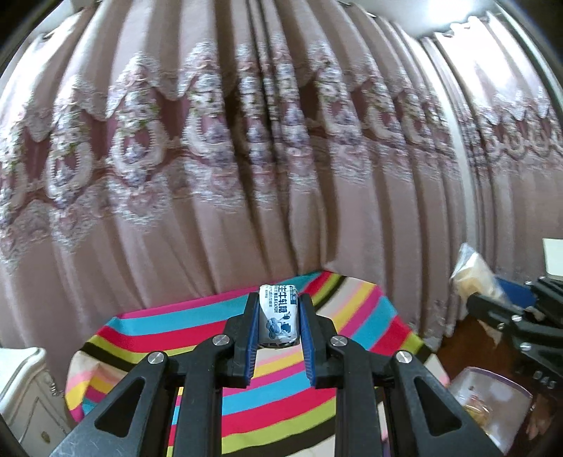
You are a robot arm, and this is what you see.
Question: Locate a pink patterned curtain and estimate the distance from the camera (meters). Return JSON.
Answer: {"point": [246, 175], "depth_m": 0.654}

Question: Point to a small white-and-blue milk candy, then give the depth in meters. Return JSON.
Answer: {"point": [279, 317], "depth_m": 0.105}

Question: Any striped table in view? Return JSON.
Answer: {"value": true}

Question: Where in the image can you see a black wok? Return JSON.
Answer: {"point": null}

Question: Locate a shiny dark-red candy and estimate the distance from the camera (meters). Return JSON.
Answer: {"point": null, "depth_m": null}

